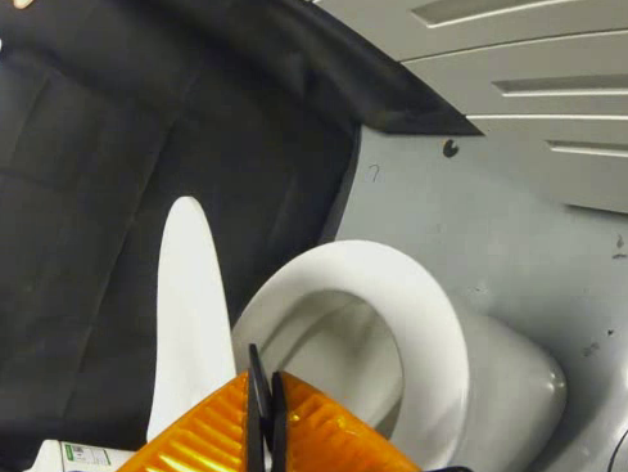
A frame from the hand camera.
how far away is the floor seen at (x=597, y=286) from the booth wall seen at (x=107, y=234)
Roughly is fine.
97 centimeters
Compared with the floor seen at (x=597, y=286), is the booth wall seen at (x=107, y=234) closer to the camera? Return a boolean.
False
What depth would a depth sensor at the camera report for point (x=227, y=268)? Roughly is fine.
102 centimeters
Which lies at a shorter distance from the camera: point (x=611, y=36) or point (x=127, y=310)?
Point (x=611, y=36)
